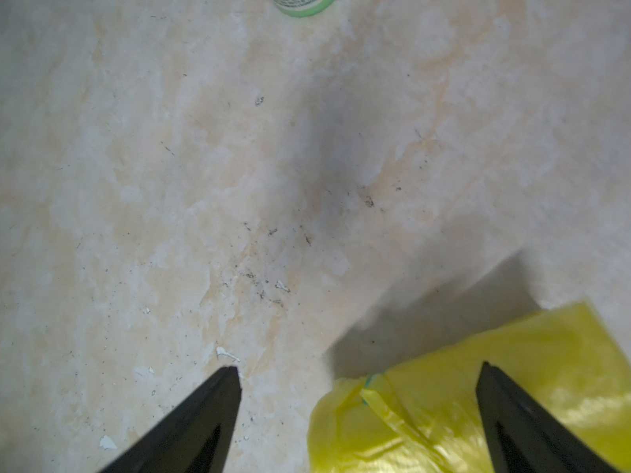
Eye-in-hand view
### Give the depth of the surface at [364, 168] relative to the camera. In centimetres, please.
15.8

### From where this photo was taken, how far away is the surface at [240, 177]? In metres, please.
0.198

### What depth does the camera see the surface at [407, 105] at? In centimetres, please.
14.7

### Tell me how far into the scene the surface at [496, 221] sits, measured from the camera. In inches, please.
5.0

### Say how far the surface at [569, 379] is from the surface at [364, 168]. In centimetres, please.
12.9

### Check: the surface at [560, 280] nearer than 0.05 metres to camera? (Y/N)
N

